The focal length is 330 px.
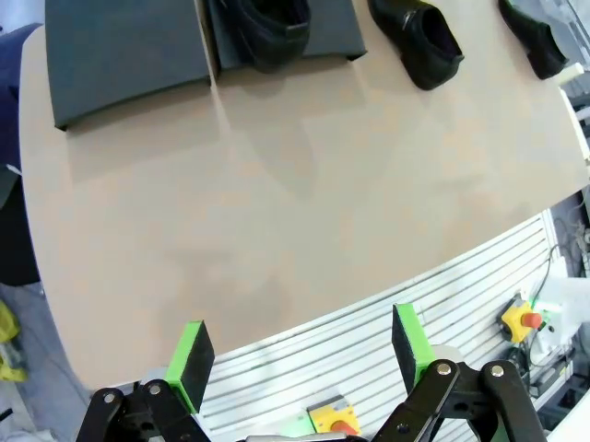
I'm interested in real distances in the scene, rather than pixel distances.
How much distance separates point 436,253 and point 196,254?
0.362 meters

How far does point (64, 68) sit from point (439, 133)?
23.03 inches

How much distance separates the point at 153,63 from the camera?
35.8cm

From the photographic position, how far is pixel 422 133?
1.708ft

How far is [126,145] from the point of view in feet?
1.350

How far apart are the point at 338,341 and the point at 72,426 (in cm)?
140.8

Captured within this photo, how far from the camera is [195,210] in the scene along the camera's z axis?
1.400 ft

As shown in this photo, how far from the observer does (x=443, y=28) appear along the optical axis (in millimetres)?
460

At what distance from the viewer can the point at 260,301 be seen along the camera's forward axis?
1.427ft

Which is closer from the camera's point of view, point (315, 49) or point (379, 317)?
point (315, 49)

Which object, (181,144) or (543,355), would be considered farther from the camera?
(543,355)

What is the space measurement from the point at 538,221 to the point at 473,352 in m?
0.407

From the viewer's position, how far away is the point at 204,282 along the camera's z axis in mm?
421

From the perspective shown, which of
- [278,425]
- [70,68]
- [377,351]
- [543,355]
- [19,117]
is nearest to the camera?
[70,68]

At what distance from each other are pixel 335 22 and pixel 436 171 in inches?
11.30

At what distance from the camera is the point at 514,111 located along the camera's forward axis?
0.593 m

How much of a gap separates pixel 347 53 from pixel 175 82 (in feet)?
0.793

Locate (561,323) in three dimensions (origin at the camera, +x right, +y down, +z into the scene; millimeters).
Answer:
(663, 243, 627)

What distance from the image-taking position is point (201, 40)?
0.371 m

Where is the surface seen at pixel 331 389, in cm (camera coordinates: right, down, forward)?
(6.5, 30.8, 58.4)

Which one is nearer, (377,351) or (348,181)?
(348,181)

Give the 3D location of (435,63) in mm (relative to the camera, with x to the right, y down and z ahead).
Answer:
(222, -261, 462)

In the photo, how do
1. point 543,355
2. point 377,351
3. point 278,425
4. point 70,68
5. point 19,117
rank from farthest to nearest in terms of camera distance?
point 543,355 → point 377,351 → point 278,425 → point 19,117 → point 70,68
